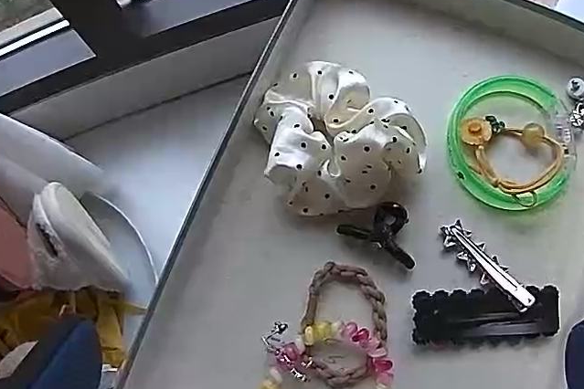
- Would a ruler show the white dotted scrunchie at <338, 142> as wider than 10 cm? Answer yes or no.
- no
- Give me the range from the camera to the white dotted scrunchie at <338, 142>.
- Depth: 27.3 cm.
